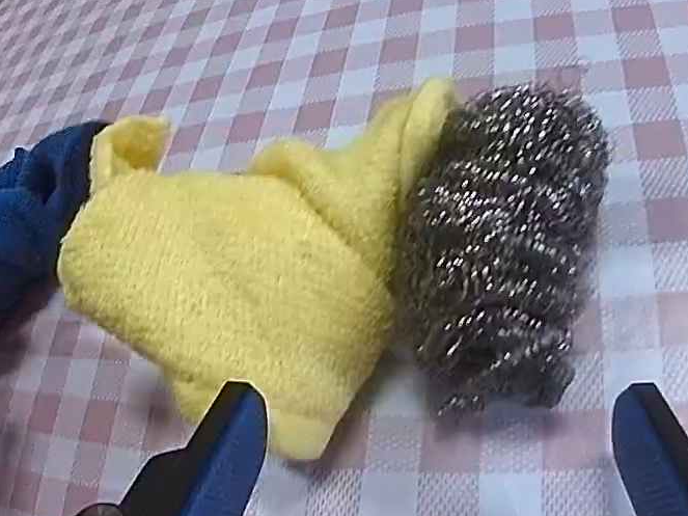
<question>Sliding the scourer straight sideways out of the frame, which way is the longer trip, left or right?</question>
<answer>left</answer>
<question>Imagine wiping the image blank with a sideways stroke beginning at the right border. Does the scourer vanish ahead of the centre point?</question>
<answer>yes</answer>
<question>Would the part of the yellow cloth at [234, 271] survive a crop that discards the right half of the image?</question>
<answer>yes</answer>
